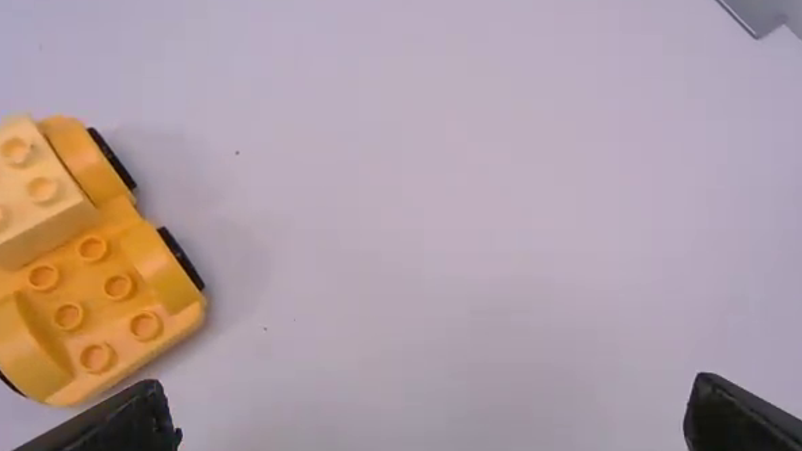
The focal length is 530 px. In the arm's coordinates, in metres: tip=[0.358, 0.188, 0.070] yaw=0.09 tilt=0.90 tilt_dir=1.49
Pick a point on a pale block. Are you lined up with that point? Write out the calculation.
Pale block: at (30, 192)
Where the gripper would land, going straight down: (369, 433)
Gap right in the picture ≈ -0.109 m
Gap up in the picture ≈ 0.065 m
Picture right, in the arm's axes = (cos(yaw), sin(yaw)) = (cos(0.09), sin(0.09)) = (0.996, 0.090)
Picture up, in the arm's axes = (-sin(yaw), cos(yaw)) = (-0.090, 0.996)
Move = gap right * picture right + gap up * picture up = -0.109 * (0.996, 0.090) + 0.065 * (-0.090, 0.996) = (-0.114, 0.055) m
New position = tip + move = (0.358, 0.188) + (-0.114, 0.055) = (0.244, 0.243) m
Length of the move = sqrt((-0.114)^2 + 0.055^2) = 0.127 m
Lined up (within 0.02 m)? 0.127 >= 0.02, so no
